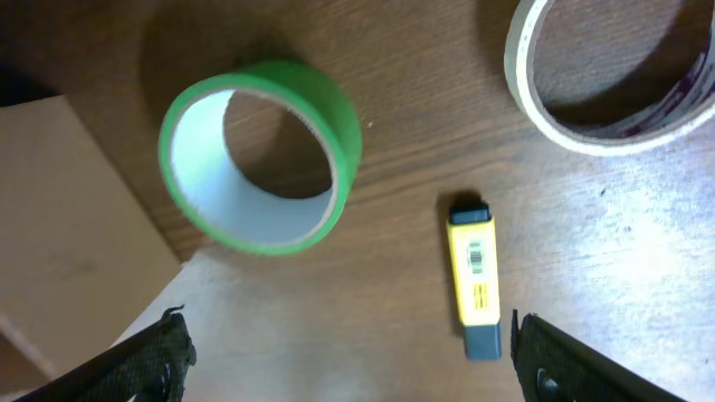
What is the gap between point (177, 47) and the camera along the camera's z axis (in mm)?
196

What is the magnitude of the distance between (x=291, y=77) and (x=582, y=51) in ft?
0.446

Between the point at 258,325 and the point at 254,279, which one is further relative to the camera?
the point at 258,325

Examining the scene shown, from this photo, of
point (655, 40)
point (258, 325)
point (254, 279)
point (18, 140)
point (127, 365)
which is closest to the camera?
point (127, 365)

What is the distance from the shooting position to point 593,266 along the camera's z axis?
0.219m

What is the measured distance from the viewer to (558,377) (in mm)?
76

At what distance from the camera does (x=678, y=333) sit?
23.2cm

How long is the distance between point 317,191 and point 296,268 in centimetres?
6.6

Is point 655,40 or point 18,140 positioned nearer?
point 655,40

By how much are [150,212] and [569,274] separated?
0.925 feet

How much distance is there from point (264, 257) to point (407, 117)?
0.459ft

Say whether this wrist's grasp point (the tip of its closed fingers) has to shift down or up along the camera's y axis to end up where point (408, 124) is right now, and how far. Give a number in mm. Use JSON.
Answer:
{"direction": "up", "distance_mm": 76}

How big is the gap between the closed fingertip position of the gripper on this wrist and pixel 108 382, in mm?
53

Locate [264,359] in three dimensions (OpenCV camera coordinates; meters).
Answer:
(-0.077, 0.137, 0.310)

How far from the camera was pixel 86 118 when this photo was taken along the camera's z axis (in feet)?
0.745

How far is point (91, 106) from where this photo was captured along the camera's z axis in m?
0.222

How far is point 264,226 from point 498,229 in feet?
0.454

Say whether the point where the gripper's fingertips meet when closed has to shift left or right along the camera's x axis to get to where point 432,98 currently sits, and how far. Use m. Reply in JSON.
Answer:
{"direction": "right", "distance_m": 0.041}

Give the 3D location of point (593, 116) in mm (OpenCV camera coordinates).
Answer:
(120, -42, 180)

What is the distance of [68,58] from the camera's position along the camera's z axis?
0.688 ft

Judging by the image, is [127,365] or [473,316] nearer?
[127,365]

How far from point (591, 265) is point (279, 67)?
21.3 cm

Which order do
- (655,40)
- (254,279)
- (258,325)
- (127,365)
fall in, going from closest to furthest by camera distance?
(127,365), (655,40), (254,279), (258,325)

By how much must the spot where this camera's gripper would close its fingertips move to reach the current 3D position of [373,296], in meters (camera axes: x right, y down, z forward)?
(0.014, 0.034, 0.163)

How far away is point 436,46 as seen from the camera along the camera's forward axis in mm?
177

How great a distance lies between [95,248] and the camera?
211mm

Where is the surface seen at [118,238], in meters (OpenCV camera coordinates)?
(-0.149, 0.025, 0.228)
